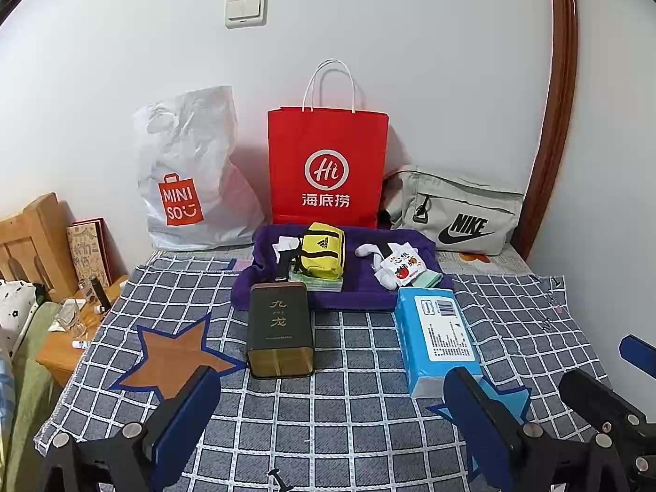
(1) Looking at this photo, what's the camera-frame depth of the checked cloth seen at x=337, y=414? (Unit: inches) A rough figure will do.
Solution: 13 inches.
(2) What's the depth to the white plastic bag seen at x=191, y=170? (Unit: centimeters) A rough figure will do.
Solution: 42 centimeters.
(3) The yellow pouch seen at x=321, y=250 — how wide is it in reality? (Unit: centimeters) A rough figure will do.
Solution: 7 centimeters.
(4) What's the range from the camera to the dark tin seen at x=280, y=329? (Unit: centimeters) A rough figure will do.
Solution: 34 centimeters.
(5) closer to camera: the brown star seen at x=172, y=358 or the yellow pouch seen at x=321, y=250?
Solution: The brown star.
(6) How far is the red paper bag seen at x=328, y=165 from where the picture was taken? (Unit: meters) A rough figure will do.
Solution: 0.52 meters.
